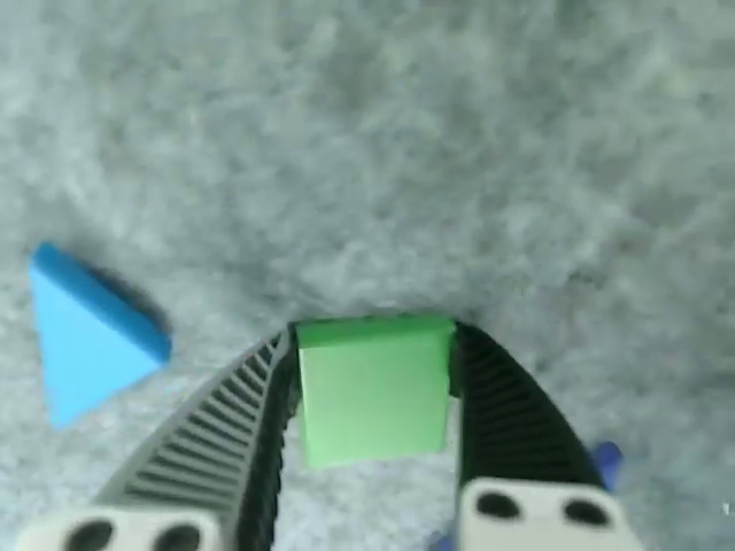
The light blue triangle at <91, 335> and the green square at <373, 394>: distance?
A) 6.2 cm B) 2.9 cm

A)

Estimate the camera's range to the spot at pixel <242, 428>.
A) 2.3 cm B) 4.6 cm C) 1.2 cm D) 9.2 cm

D)

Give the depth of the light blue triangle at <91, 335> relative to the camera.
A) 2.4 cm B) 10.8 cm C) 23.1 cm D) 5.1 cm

B)

